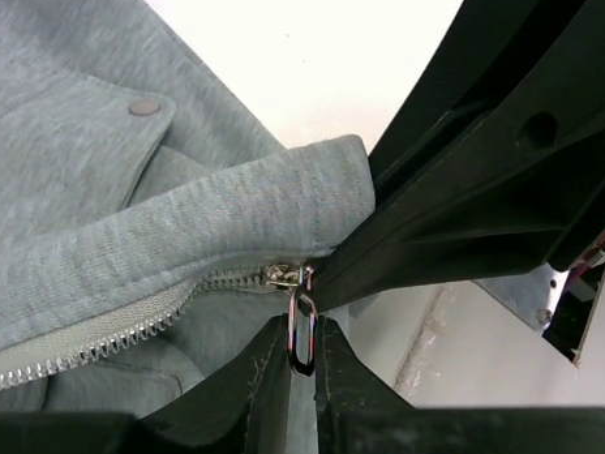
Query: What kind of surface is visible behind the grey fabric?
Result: A plain whitish surface
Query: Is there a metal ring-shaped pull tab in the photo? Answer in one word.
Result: Yes
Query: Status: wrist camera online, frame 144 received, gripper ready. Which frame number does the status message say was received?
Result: Frame 144
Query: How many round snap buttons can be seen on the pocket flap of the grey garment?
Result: There is one round snap button on the flap.
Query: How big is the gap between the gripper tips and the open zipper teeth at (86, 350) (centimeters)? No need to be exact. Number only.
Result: 6
